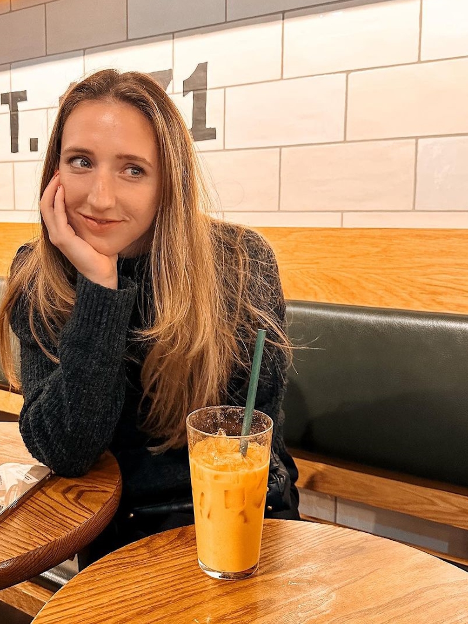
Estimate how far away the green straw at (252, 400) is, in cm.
76.2
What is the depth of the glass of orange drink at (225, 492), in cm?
74.5
